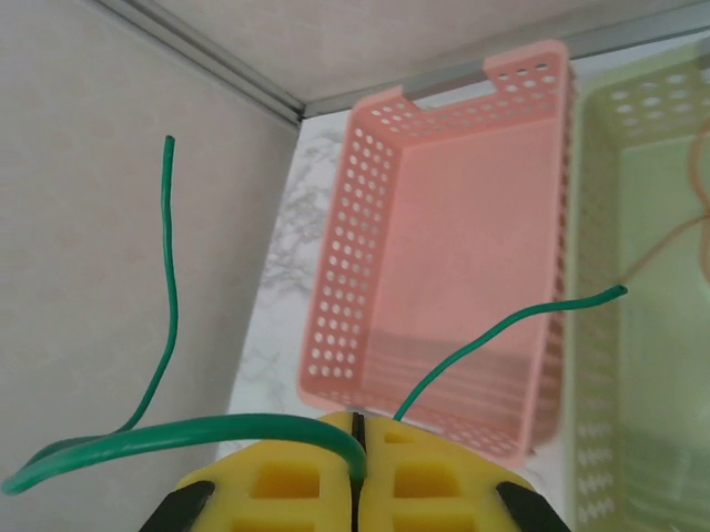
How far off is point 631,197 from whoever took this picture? I'd say 31.9cm.
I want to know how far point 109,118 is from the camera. Depth: 51.4cm.
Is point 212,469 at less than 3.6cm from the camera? nope
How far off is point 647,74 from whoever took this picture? It's about 26.2cm away.
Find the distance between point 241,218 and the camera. Roughly 65.6cm from the viewpoint.
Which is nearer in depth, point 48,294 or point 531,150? Point 531,150 is nearer.
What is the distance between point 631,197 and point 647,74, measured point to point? They're about 9.1cm apart.
